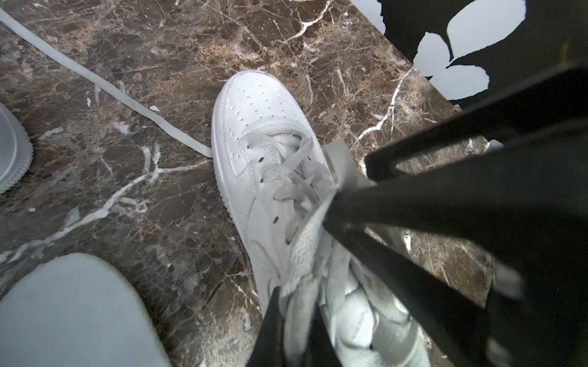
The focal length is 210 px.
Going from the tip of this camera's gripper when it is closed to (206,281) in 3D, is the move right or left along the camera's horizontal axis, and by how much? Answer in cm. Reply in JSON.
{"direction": "left", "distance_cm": 6.5}

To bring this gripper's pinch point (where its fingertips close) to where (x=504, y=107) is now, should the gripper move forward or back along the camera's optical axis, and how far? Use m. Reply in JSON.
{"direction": "back", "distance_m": 0.022}

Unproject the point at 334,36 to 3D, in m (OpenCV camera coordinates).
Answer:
(0.069, -0.200, 0.310)

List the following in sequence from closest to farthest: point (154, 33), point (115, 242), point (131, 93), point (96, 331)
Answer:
point (96, 331), point (115, 242), point (131, 93), point (154, 33)

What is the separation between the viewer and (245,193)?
0.133 metres

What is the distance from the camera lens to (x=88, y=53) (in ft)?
0.627

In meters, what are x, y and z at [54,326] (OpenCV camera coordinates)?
(-0.139, 0.083, 0.122)

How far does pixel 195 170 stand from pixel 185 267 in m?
0.076

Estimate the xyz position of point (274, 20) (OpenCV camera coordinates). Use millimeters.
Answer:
(-20, -200, 281)

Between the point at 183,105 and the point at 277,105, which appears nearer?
the point at 277,105

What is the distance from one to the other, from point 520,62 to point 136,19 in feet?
1.740

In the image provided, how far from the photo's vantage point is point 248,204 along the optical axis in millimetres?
130

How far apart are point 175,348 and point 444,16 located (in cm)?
53.8

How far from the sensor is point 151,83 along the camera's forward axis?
0.658 ft

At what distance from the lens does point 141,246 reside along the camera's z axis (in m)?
0.157

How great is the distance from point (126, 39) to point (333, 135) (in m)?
0.236

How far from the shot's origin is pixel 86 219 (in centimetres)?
15.2

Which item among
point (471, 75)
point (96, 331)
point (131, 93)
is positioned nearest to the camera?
point (96, 331)

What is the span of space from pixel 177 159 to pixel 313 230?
154 millimetres

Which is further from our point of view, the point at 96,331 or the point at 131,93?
the point at 131,93

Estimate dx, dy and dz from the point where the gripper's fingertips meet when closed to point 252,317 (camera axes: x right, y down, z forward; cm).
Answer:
(-2.9, 5.3, 6.8)

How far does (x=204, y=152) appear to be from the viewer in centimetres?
19.3

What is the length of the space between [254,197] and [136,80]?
173 mm

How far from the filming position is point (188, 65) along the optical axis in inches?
8.64

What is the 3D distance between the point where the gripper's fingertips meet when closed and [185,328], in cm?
10.5

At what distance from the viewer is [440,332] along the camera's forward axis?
61mm

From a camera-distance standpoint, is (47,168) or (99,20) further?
(99,20)
